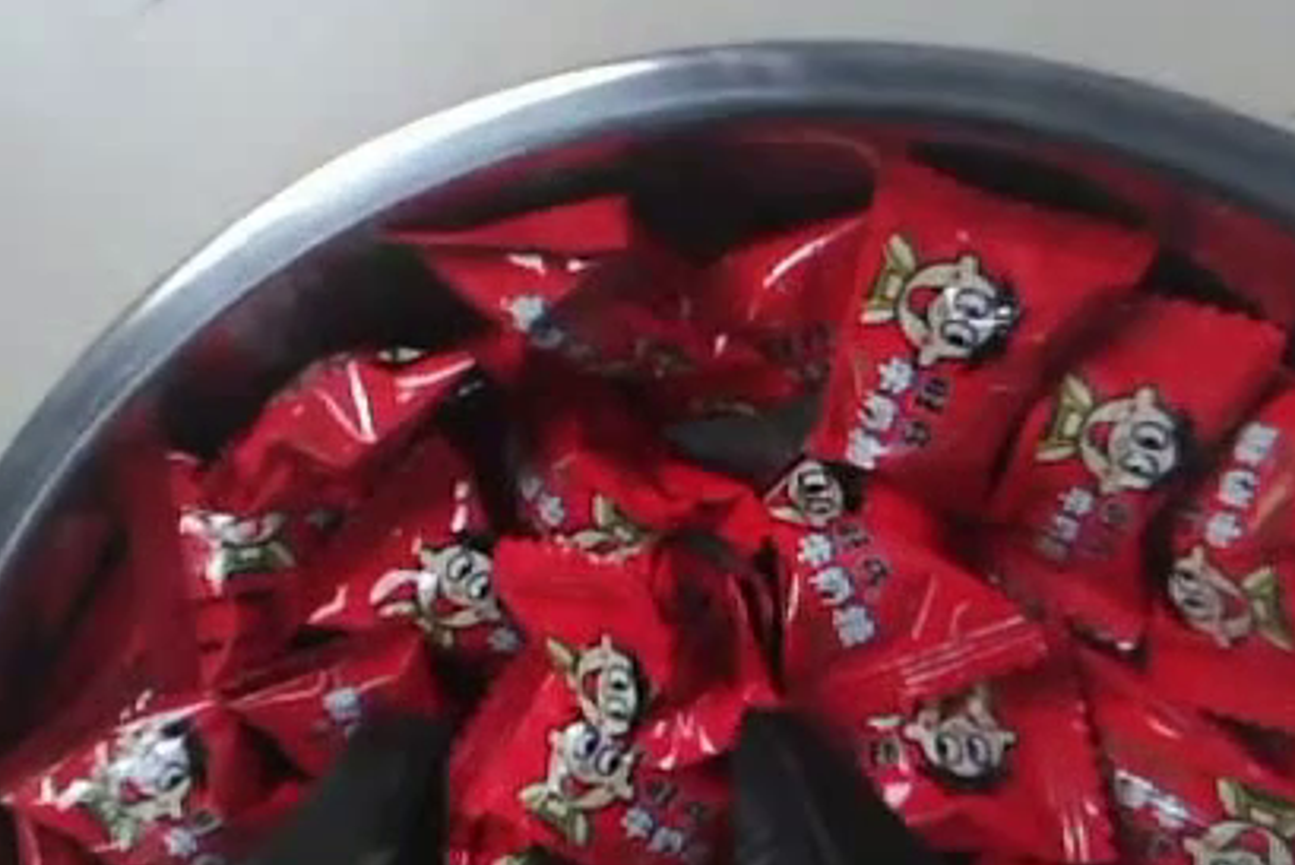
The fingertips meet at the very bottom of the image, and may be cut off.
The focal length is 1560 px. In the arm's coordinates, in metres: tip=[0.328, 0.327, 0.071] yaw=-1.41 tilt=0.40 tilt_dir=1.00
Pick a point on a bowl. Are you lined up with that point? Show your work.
Bowl: pixel (751, 137)
Going straight down, the gripper lands at: (744, 637)
Offset right in the picture ≈ 0.000 m
Offset up in the picture ≈ 0.057 m
Picture right, in the arm's axes = (cos(yaw), sin(yaw)) = (cos(-1.41), sin(-1.41)) = (0.160, -0.987)
Picture up, in the arm's axes = (-sin(yaw), cos(yaw)) = (0.987, 0.160)
Move = offset right × picture right + offset up × picture up = 0.000 × (0.160, -0.987) + 0.057 × (0.987, 0.160) = (0.056, 0.009) m
Target = tip + move = (0.328, 0.327) + (0.056, 0.009) = (0.384, 0.336) m
Length of the move = √(0.056² + 0.009²) = 0.057 m
Lined up (within 0.02 m)? 0.057 ≥ 0.02, so no
